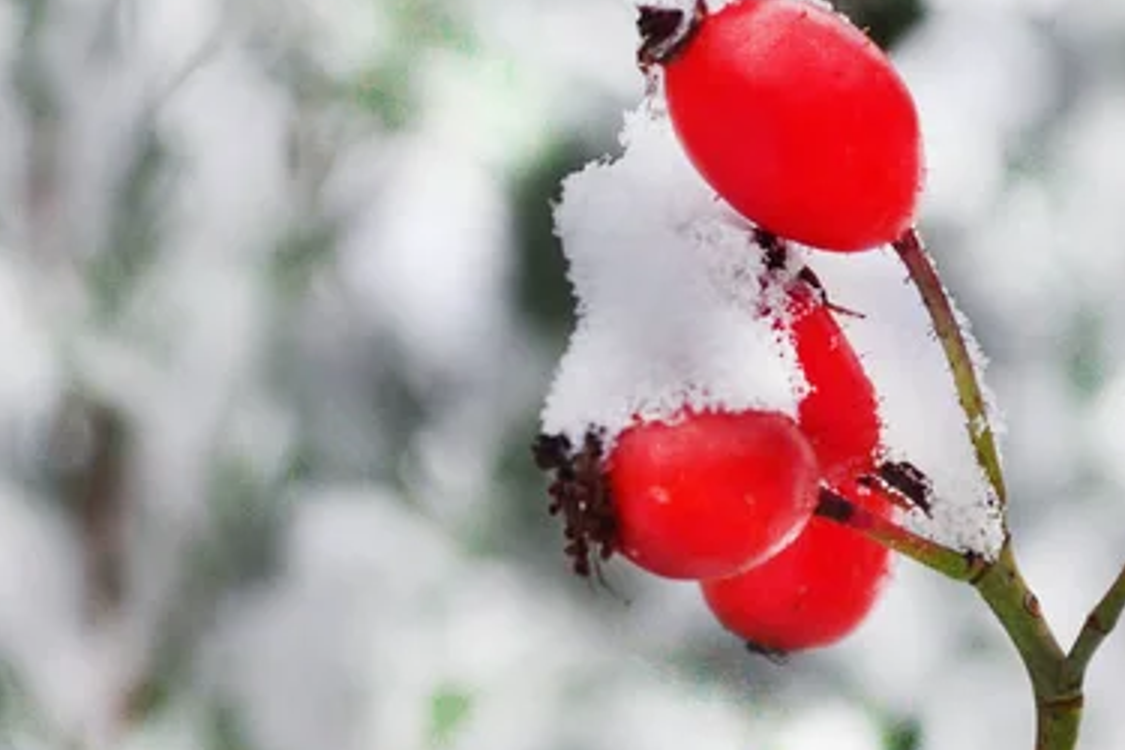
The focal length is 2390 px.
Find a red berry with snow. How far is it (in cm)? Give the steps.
Location: (793, 118)
Opposite edges: (646, 10), (910, 223)
Size in pixels = sqrt((910 - 646)^2 + (223 - 10)^2) = 339 px
True size ≈ 2.0 cm
Depth = focal length * true size / size in pixels = 2390 * 2.0 / 339 = 14.1 cm
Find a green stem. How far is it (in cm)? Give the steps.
Location: (955, 355)
Opposite edges: (907, 229), (1003, 505)
Size in pixels = sqrt((1003 - 907)^2 + (505 - 229)^2) = 292 px
True size ≈ 1.7 cm
Depth = focal length * true size / size in pixels = 2390 * 1.7 / 292 = 13.9 cm
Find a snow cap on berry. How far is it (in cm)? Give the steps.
Location: (661, 295)
Opposite edges: (628, 115), (685, 409)
Size in pixels = sqrt((685 - 628)^2 + (409 - 115)^2) = 299 px
True size ≈ 1.8 cm
Depth = focal length * true size / size in pixels = 2390 * 1.8 / 299 = 14.4 cm
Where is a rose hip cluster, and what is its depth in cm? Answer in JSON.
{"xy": [862, 193], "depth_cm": 14.0}
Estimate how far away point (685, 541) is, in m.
0.133
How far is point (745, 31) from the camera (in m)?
0.139
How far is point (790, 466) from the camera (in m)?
0.134
